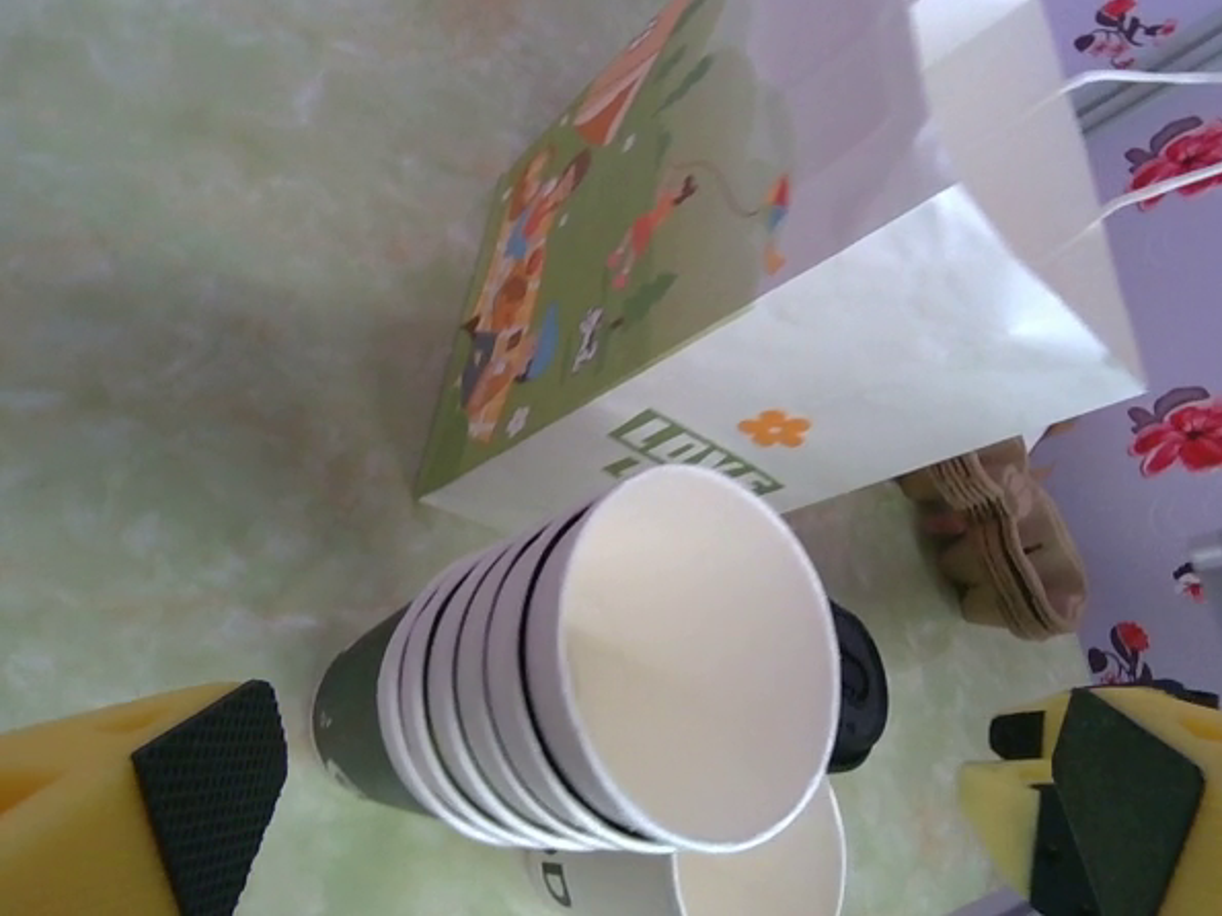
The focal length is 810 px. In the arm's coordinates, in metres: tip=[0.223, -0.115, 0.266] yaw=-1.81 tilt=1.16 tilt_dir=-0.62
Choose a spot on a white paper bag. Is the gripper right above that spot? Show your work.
White paper bag: at (781, 257)
Going straight down, the gripper lands at: (172, 787)
Gap right in the picture ≈ 0.074 m
Gap up in the picture ≈ 0.129 m
Picture right, in the arm's axes = (cos(yaw), sin(yaw)) = (cos(-1.81), sin(-1.81)) = (-0.237, -0.972)
Picture up, in the arm's axes = (-sin(yaw), cos(yaw)) = (0.972, -0.237)
Move = gap right * picture right + gap up * picture up = 0.074 * (-0.237, -0.972) + 0.129 * (0.972, -0.237) = (0.108, -0.103) m
New position = tip + move = (0.223, -0.115) + (0.108, -0.103) = (0.331, -0.218) m
Distance to move = sqrt(0.108^2 + (-0.103)^2) = 0.149 m
Lined up (within 0.02 m)? 0.149 >= 0.02, so no
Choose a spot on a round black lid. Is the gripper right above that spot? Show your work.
Round black lid: at (859, 684)
Going straight down, the gripper lands at: (172, 787)
Gap right in the picture ≈ 0.286 m
Gap up in the picture ≈ 0.063 m
Picture right, in the arm's axes = (cos(yaw), sin(yaw)) = (cos(-1.81), sin(-1.81)) = (-0.237, -0.972)
Picture up, in the arm's axes = (-sin(yaw), cos(yaw)) = (0.972, -0.237)
Move = gap right * picture right + gap up * picture up = 0.286 * (-0.237, -0.972) + 0.063 * (0.972, -0.237) = (-0.007, -0.293) m
New position = tip + move = (0.223, -0.115) + (-0.007, -0.293) = (0.216, -0.408) m
Distance to move = sqrt((-0.007)^2 + (-0.293)^2) = 0.293 m
Lined up (within 0.02 m)? 0.293 >= 0.02, so no
